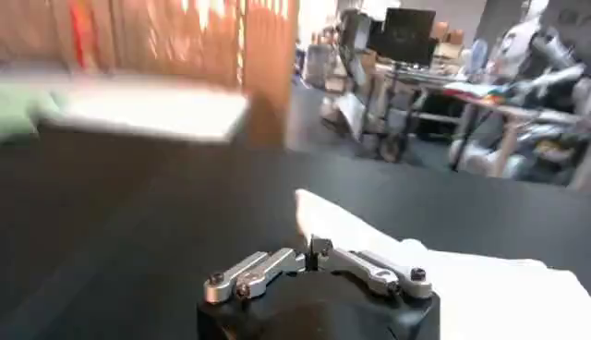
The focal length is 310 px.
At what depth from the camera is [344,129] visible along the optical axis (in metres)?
3.82

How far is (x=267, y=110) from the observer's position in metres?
1.13

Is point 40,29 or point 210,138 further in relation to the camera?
point 40,29

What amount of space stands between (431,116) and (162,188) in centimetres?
395.3

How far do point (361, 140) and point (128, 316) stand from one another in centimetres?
339.6

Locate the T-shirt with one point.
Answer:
(480, 286)

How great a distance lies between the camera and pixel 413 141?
359.9cm

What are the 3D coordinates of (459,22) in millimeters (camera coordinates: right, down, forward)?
(3001, -2665, 5463)

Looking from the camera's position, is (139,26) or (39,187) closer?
(39,187)

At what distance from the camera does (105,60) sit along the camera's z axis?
1.24 meters

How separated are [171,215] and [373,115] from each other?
3.57 metres

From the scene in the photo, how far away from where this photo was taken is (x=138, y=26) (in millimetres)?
1188

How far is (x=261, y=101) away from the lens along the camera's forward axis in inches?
44.61

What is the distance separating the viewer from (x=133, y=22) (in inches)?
46.62

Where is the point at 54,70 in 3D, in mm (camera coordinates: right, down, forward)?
(-870, -363, 1103)

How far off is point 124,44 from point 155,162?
3.198ft

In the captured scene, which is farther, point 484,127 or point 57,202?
point 484,127

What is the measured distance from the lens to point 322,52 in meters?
5.68
